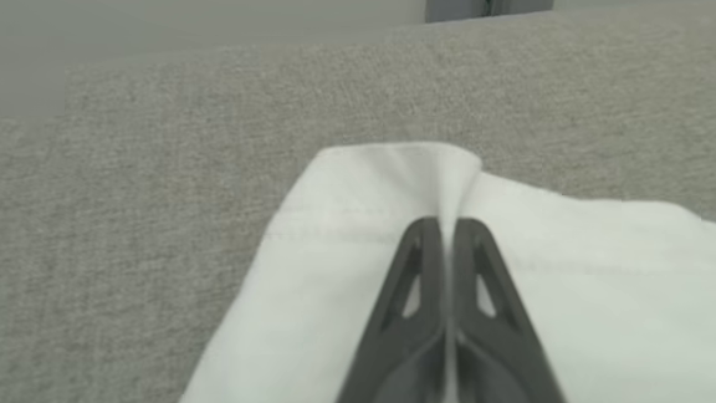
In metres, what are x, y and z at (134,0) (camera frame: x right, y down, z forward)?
(-0.167, -0.153, 0.492)

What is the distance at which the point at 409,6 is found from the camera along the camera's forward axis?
52.7cm

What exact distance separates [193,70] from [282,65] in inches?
0.94

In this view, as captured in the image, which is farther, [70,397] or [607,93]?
[607,93]

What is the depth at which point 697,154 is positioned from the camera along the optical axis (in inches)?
5.80

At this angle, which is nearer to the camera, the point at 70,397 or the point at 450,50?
the point at 70,397

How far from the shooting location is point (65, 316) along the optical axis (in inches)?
4.82

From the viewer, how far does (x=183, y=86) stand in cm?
17.1

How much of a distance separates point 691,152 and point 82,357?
0.145 m

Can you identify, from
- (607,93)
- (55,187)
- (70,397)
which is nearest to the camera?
(70,397)

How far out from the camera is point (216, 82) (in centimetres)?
17.2

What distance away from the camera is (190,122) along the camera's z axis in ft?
0.526

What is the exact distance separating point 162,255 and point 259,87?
0.190 ft

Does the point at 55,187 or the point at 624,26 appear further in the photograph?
the point at 624,26

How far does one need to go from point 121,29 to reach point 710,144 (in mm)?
470

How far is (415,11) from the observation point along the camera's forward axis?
1.737ft

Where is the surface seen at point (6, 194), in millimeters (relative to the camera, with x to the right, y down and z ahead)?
(-75, -2, 144)

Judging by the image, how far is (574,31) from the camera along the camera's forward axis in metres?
0.191

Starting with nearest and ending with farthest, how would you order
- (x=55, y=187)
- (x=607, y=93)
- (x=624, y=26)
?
(x=55, y=187), (x=607, y=93), (x=624, y=26)

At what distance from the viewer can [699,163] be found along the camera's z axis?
145 millimetres

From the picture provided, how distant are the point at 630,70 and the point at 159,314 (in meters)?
0.144

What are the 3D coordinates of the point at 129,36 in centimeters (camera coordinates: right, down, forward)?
(-17.9, -13.1, 51.6)

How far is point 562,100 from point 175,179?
10.2 cm
